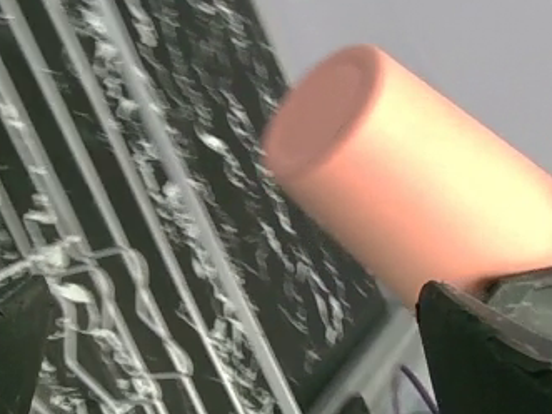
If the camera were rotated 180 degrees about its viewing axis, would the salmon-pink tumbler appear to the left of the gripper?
yes

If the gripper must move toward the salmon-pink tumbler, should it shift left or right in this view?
right

